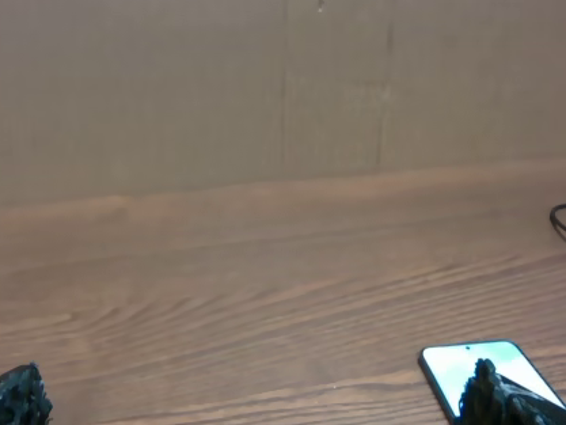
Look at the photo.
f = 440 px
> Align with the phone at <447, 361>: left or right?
Right.
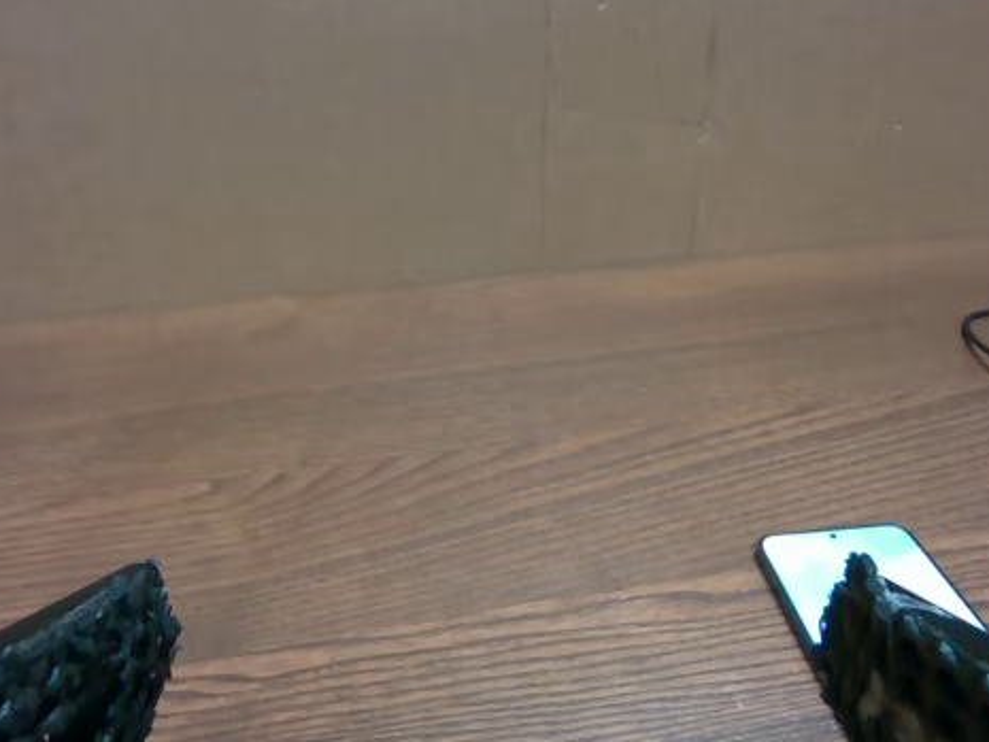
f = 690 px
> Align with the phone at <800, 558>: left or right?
Right.
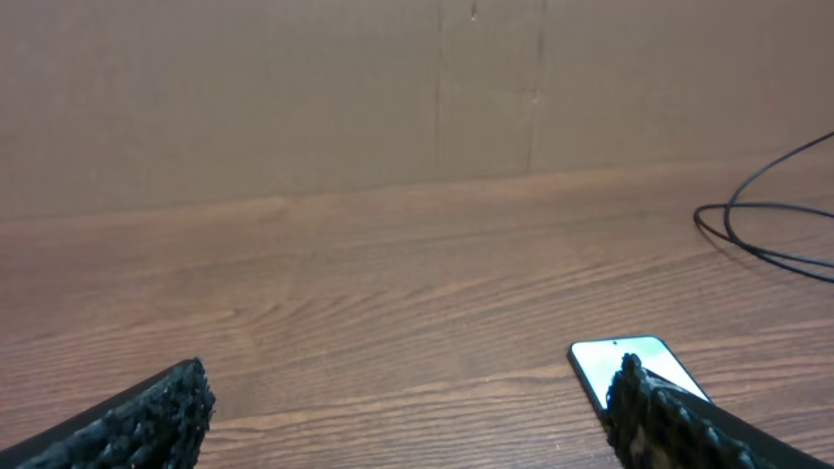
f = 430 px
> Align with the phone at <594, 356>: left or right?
Right.
